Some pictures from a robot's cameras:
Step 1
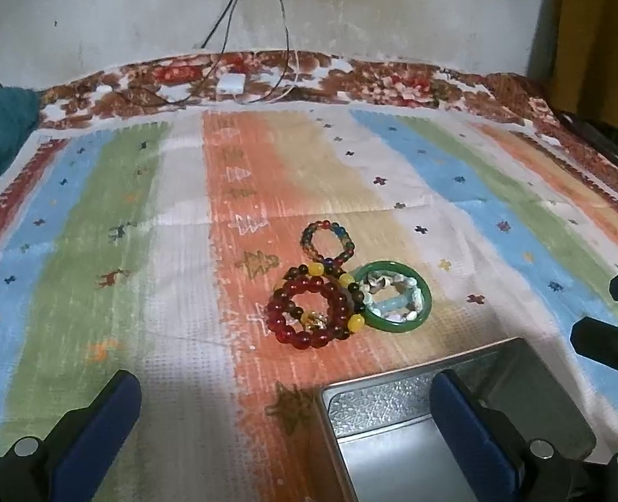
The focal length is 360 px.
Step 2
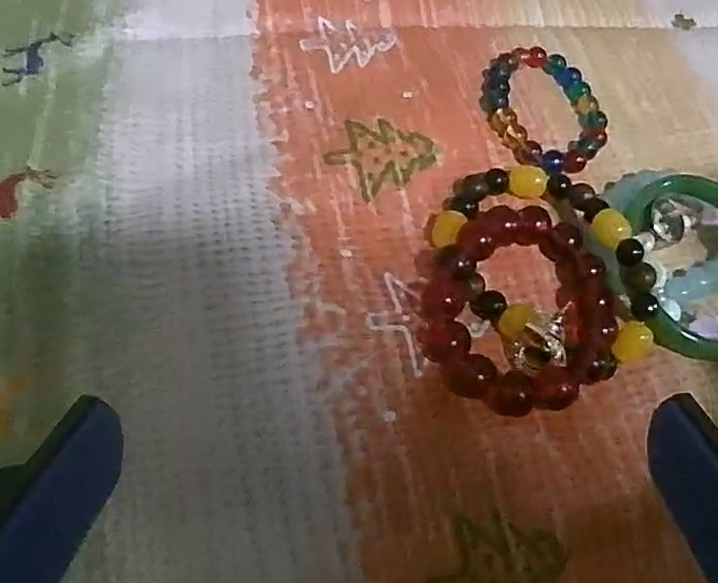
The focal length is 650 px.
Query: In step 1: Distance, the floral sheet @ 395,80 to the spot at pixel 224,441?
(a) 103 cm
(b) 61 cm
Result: a
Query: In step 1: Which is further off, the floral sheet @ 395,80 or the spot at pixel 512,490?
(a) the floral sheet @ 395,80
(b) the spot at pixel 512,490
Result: a
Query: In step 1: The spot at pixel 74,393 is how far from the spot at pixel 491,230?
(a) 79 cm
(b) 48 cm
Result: b
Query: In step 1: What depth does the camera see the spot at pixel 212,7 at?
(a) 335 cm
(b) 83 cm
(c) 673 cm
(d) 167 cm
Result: b
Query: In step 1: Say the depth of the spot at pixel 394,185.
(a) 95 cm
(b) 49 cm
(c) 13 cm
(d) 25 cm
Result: b
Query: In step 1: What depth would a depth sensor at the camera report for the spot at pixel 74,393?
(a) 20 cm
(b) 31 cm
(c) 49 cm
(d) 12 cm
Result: a
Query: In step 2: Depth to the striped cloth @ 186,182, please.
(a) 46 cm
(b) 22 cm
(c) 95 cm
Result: b
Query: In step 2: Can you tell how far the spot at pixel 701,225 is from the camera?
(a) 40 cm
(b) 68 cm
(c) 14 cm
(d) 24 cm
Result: d
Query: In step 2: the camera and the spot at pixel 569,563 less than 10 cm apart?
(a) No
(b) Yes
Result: a
